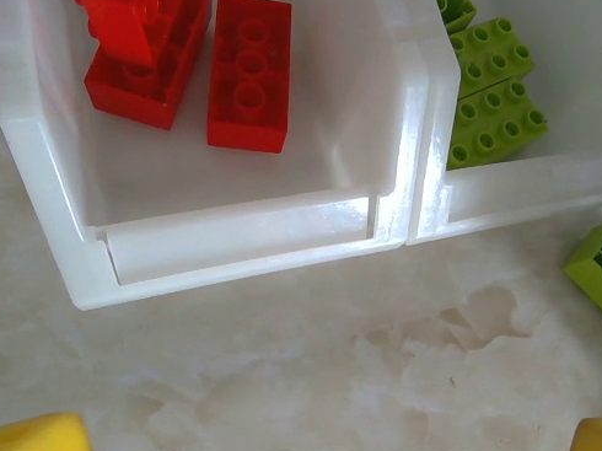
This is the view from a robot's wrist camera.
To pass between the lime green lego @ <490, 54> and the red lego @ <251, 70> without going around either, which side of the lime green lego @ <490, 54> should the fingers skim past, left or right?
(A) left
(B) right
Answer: A
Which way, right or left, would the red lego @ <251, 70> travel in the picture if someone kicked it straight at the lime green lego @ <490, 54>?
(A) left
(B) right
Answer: B
